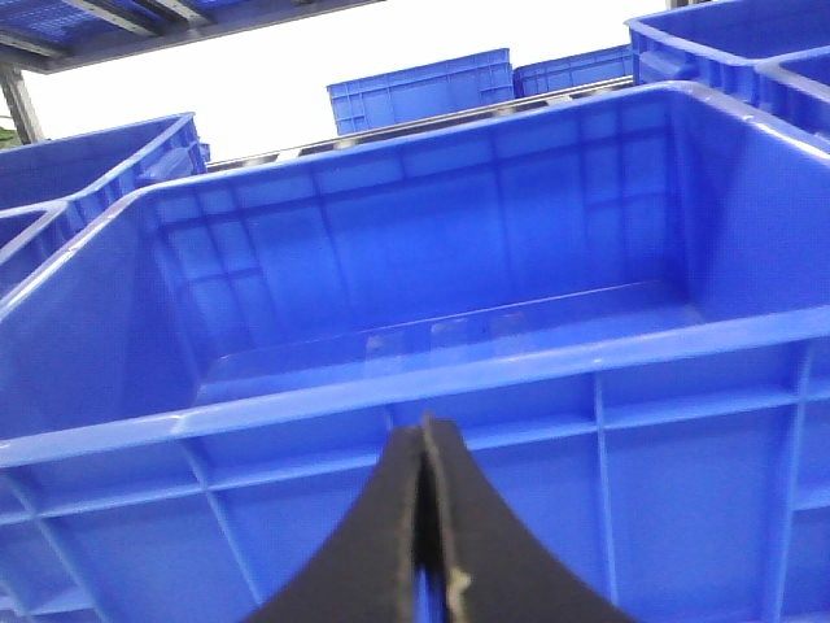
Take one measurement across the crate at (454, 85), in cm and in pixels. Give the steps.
Physical size: about 38.0 cm
Opposite edges: (333, 110), (511, 73)
Size in pixels = sqrt((511 - 333)^2 + (110 - 73)^2) = 182 px
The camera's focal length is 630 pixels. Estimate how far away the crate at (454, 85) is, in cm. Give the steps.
Depth = focal length * physical size / size in pixels = 630 * 38.0 / 182 = 131.5 cm
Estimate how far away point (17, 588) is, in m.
0.248
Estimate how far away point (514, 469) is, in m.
0.221
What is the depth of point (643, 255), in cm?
50.3
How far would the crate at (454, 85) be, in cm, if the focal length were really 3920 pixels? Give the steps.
Depth = focal length * physical size / size in pixels = 3920 * 38.0 / 182 = 818.5 cm
